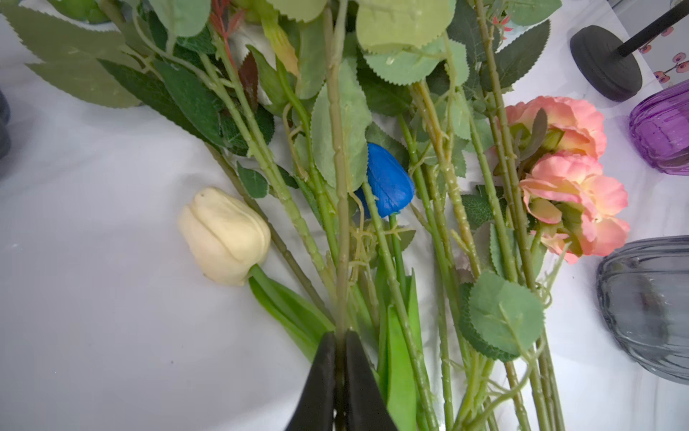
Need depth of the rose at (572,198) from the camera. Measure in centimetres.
14.2

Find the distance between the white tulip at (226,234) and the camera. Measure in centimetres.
9.8

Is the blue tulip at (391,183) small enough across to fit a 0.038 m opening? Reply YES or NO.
YES.

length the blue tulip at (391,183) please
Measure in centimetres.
3.6

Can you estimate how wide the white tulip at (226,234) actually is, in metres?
0.036

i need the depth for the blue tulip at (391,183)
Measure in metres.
0.131

